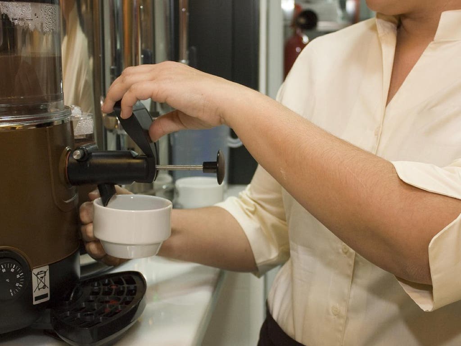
Estimate the white ceramic cup at <133, 225>'s real width, not how big it looks in the image. Use a full sentence.
Edge to edge, the white ceramic cup at <133, 225> spans 8.5 cm.
What's the camera's distance to the metal pipe at <179, 167>? Use a full sentence.
The metal pipe at <179, 167> appears at a camera distance of 95.0 cm.
What's the distance between the metal pipe at <179, 167> and the white ceramic cup at <133, 225>? Use a full sentence.
The direct distance between the metal pipe at <179, 167> and the white ceramic cup at <133, 225> works out to 8.5 cm.
